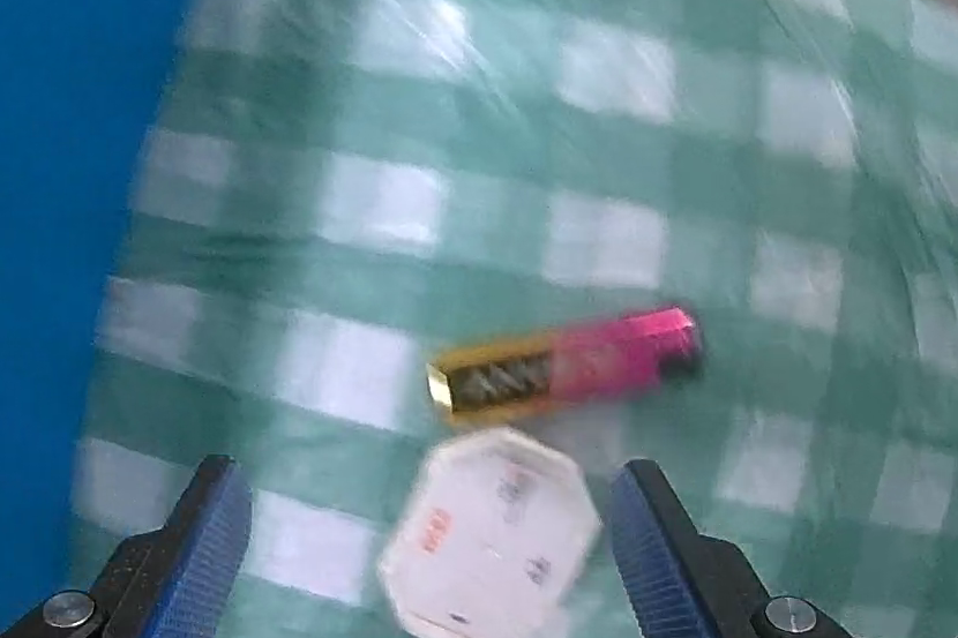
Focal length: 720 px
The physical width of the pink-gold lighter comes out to 0.022m.
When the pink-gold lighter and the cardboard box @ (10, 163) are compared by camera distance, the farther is the pink-gold lighter.
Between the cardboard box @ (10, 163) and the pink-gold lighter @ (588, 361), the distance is 0.166m.
